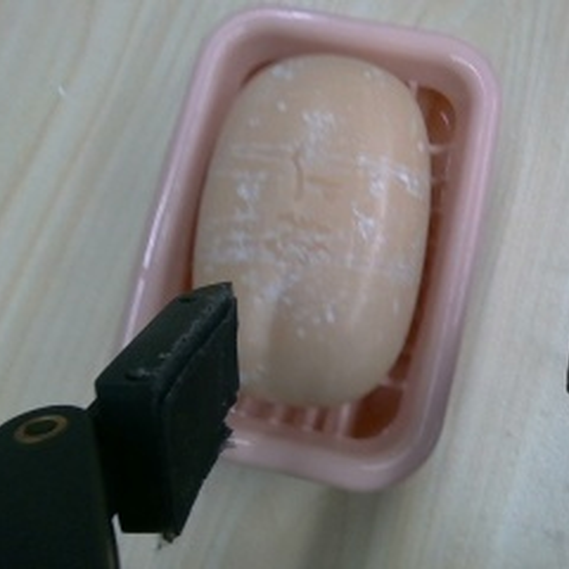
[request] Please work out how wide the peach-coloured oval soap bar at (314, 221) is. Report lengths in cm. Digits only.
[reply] 5.6
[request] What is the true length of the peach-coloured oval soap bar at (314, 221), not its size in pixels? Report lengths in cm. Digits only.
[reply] 8.9
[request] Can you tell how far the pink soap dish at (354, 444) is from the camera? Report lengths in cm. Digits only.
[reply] 13.0
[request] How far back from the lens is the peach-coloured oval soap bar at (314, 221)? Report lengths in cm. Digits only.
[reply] 12.1
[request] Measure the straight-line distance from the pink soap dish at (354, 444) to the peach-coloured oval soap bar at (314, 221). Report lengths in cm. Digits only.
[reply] 5.7
